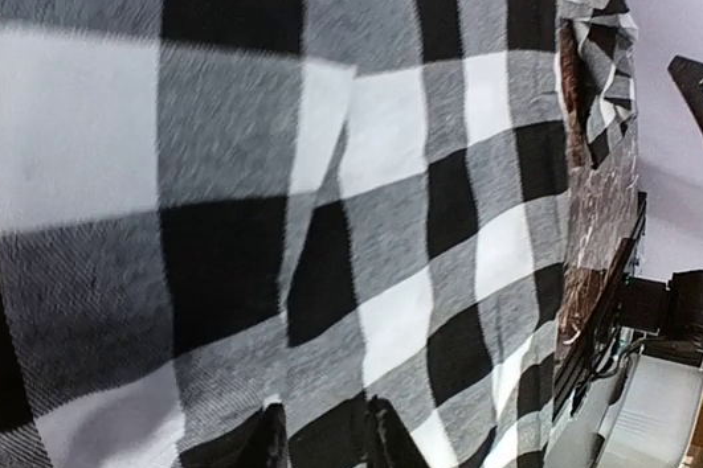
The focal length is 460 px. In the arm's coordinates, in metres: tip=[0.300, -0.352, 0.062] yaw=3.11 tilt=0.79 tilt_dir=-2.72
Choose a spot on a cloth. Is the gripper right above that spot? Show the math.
Cloth: pixel (237, 130)
Spot straight below the gripper: (252, 369)
Offset right in the image ≈ -0.001 m
Offset up in the image ≈ 0.064 m
Image right, in the arm's axes = (cos(yaw), sin(yaw)) = (cos(3.11), sin(3.11)) = (-1.000, 0.032)
Image up, in the arm's axes = (-sin(yaw), cos(yaw)) = (-0.032, -1.000)
Move = offset right × image right + offset up × image up = -0.001 × (-1.000, 0.032) + 0.064 × (-0.032, -1.000) = (-0.001, -0.064) m
New position = tip + move = (0.300, -0.352) + (-0.001, -0.064) = (0.299, -0.416) m
Length of the move = √((-0.001)² + (-0.064)²) = 0.064 m
Lined up (within 0.02 m)? 0.064 ≥ 0.02, so no
